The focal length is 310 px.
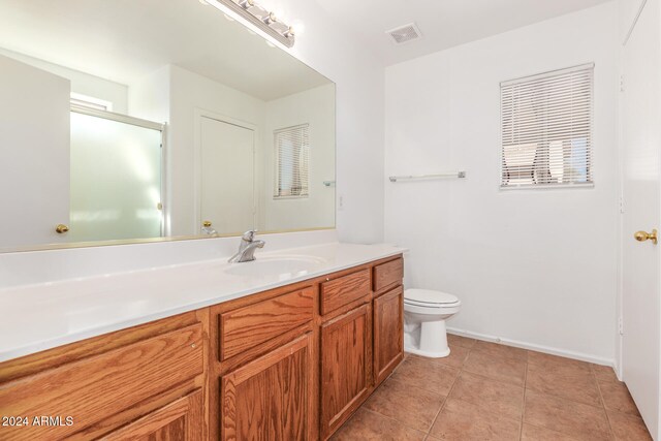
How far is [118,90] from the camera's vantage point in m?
1.14

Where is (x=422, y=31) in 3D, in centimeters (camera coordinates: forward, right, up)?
(243, 73, 148)

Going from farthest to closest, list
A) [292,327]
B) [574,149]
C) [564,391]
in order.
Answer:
[574,149], [564,391], [292,327]

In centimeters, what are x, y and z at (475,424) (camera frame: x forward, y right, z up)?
(154, 72, -102)

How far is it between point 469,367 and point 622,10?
2.48m

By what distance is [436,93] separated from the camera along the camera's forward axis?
2.73 meters

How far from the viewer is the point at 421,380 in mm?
1949

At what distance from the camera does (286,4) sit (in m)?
1.86

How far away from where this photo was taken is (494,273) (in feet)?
8.18

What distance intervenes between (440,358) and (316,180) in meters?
1.56

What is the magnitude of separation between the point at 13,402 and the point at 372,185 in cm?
255

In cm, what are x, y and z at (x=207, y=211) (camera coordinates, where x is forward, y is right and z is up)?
(147, -59, 4)

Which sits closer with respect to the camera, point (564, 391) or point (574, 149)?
point (564, 391)

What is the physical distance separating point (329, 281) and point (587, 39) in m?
2.48

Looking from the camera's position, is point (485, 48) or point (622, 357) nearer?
point (622, 357)

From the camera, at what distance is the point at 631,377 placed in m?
1.70

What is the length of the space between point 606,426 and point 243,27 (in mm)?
2721

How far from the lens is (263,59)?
175cm

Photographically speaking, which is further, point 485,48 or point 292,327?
point 485,48

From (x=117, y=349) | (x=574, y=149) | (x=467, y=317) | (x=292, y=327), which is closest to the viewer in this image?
(x=117, y=349)

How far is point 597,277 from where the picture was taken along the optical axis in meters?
2.14

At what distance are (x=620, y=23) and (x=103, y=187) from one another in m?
3.05

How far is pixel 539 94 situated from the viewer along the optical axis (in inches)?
91.2
